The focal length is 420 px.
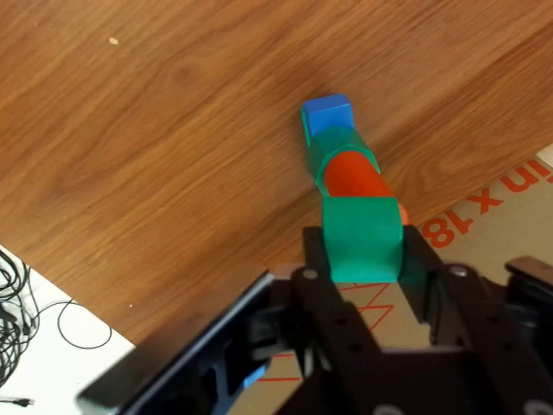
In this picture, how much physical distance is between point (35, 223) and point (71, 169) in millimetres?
60

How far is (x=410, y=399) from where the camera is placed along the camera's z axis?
0.07m

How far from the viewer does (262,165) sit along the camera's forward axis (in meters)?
0.34

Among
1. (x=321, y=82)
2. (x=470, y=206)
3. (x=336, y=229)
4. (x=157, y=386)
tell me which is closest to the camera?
(x=157, y=386)

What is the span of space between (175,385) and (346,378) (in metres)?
0.03

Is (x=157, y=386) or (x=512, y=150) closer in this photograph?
(x=157, y=386)

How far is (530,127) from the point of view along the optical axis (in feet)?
1.10

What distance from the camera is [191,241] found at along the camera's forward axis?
36.5cm

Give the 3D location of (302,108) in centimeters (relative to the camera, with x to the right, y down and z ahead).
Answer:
(1.9, -7.1, 30.5)

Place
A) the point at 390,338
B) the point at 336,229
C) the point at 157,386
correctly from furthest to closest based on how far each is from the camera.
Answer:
1. the point at 390,338
2. the point at 336,229
3. the point at 157,386

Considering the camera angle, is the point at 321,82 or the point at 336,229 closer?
the point at 336,229

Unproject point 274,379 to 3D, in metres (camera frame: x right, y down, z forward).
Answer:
(-0.002, 0.153, 0.376)

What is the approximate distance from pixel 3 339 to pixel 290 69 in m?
1.41

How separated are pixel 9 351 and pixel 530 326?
157.6 cm

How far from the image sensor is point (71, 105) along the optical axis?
0.31 metres

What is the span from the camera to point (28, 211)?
13.58 inches

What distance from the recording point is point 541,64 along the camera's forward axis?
0.31 meters

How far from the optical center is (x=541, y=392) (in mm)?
72

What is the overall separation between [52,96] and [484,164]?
0.34 metres

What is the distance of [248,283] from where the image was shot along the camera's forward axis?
0.386 ft

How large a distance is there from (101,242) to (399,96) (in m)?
0.27

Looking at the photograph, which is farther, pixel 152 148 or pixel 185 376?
pixel 152 148

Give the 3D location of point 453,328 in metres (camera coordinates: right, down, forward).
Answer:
(0.045, 0.031, 0.106)
